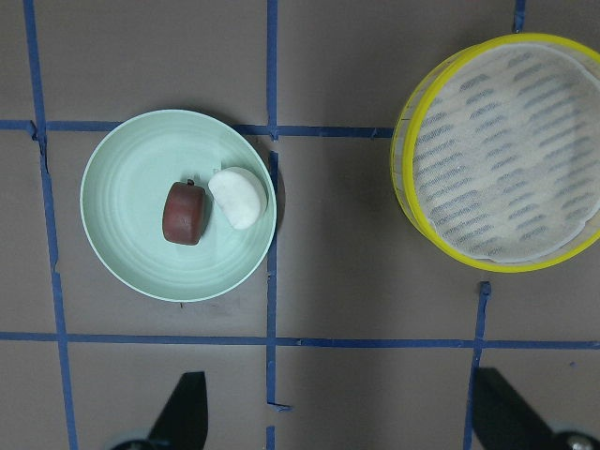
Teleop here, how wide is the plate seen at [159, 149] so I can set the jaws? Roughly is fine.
That'd be about 20 cm.
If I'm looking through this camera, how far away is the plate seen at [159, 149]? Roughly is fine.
45 cm.
